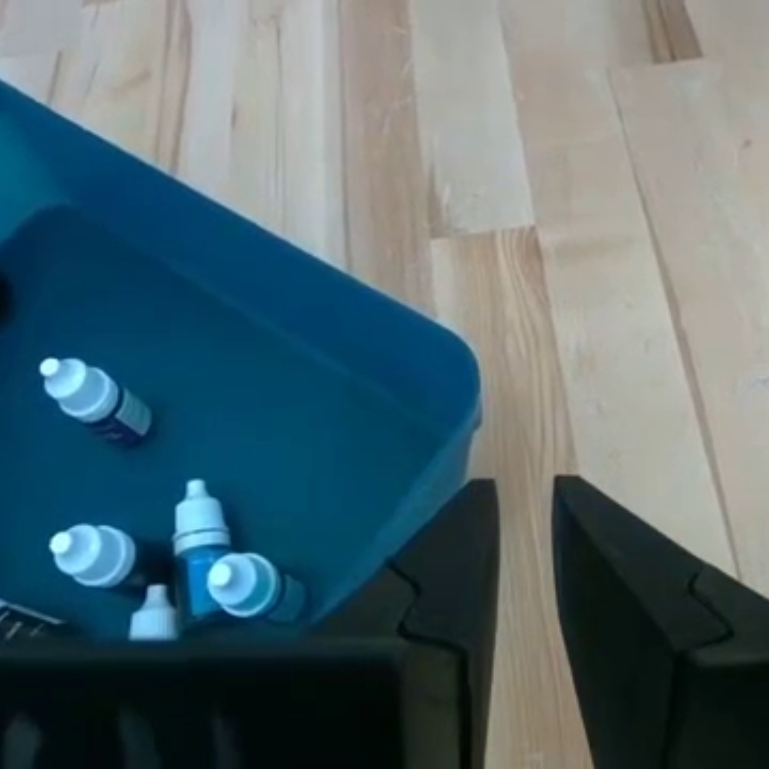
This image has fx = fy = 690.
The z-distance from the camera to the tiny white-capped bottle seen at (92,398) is 23 centimeters.
